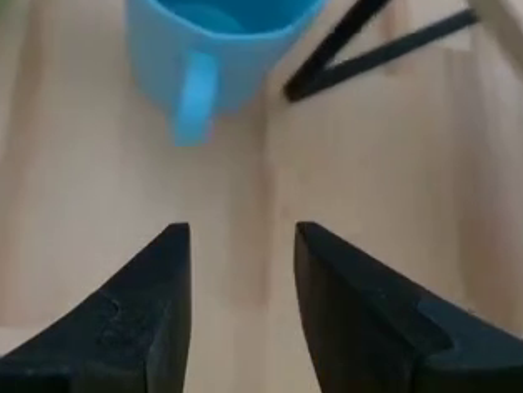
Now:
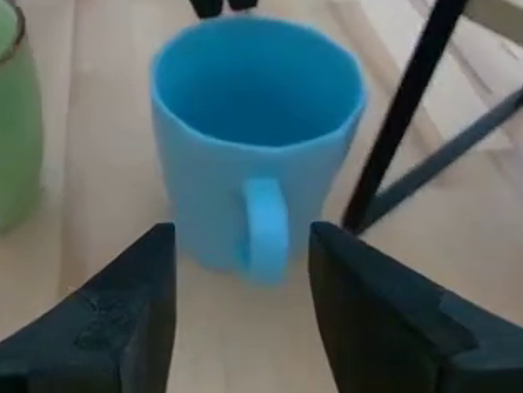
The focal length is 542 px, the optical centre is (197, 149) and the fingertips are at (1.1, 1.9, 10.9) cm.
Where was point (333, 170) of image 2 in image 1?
[277, 55]
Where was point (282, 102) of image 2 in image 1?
out of view
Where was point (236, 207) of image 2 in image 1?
[176, 68]
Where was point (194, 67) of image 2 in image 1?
out of view
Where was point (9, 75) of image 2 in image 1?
out of view
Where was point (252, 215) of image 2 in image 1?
[187, 83]
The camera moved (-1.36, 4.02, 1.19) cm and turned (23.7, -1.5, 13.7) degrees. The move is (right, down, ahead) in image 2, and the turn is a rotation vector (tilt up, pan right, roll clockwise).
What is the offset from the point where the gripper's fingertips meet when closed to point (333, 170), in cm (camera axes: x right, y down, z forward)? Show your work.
Same point in image 1: (277, 55)
Lens distortion: small
Corrected for the turn = (277, 55) rotated by (-23.7, 1.5, -13.7) degrees = (295, 262)
Parallax in y = 262 - 170 = 92 px
Pixels from centre = 262 - 149 = 113 px
Depth = (focal length * move down - pixels from centre * move ahead) / parallax = (542 * 4.02 - 113 * 1.19) / 92 = (2178.84 - 134.47) / 92 = 2044.37 / 92 = 22.2 cm
Right of the camera = (x - centre x) * depth / focal length = (333 - 197) * 22.2 / 542 = 5.6 cm
Down from the camera = (y - centre y) * depth / focal length = (170 - 149) * 22.2 / 542 = 0.9 cm
From the fingertips = (right, down, depth) - fingertips = (5.6, 0.9, 22.2) - (1.1, 1.9, 10.9) = (4.5, -1.0, 11.3) cm
Is that point where the fingertips would close? no
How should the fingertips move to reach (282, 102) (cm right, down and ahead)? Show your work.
Same point in image 1: out of view, so can't triangulate
Depth by eye: about 27.0 cm
Right of the camera = (x - centre x) * depth / focal length = (282 - 197) * 27.0 / 542 = 4.2 cm
Down from the camera = (y - centre y) * depth / focal length = (102 - 149) * 27.0 / 542 = -2.3 cm
From the fingertips = (right, down, depth) - fingertips = (4.2, -2.3, 27.0) - (1.1, 1.9, 10.9) = (3.1, -4.2, 16.1) cm
Is that point where the fingertips would close? no
